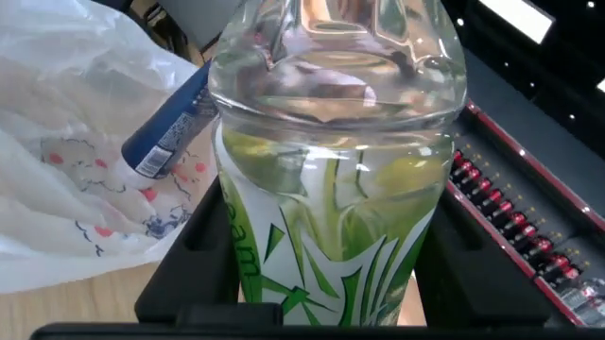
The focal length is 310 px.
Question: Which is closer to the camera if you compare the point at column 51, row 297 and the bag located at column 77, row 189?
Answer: point at column 51, row 297

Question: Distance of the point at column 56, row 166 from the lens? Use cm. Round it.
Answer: 30

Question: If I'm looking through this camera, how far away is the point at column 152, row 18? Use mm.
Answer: 764

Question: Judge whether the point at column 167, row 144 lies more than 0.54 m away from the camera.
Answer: no

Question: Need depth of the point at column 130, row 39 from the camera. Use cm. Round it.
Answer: 31

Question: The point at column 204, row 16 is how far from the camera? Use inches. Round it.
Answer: 24

